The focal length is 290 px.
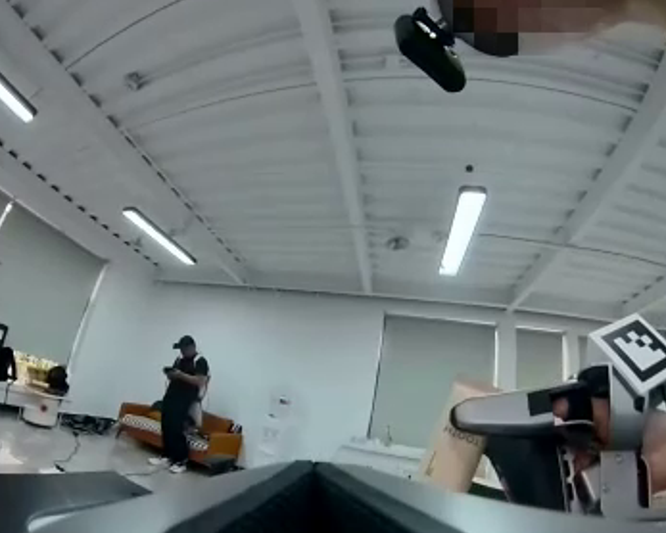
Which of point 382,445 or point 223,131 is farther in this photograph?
point 382,445

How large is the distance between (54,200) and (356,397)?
330.2cm

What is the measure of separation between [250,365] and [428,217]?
2.04 metres

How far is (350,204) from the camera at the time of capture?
1692mm

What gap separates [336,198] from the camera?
187.6 centimetres

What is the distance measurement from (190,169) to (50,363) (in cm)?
234.6

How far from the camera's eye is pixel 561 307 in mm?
2399

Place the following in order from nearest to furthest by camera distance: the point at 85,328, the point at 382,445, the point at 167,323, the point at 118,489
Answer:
1. the point at 118,489
2. the point at 382,445
3. the point at 85,328
4. the point at 167,323

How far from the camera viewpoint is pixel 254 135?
1.50 meters

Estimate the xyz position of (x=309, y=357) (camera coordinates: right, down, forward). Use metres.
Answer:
(-0.210, 0.844, 2.603)

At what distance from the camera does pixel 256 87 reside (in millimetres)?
1249

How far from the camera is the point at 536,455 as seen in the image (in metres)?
0.12

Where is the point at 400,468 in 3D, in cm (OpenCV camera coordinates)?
(48.5, 134.3, 164.6)

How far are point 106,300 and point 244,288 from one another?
61.28 inches

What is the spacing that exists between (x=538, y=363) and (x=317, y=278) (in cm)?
226.7

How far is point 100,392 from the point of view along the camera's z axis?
7.874 ft

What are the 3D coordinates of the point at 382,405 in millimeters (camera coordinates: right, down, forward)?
(455, 1197, 2333)

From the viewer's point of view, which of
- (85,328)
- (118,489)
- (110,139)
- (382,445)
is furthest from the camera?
(85,328)

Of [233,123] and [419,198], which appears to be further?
[419,198]

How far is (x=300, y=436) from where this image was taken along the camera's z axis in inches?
87.79

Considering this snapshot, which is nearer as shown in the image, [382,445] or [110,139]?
[110,139]

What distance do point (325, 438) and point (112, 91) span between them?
9.306 ft

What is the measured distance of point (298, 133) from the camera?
57.61 inches
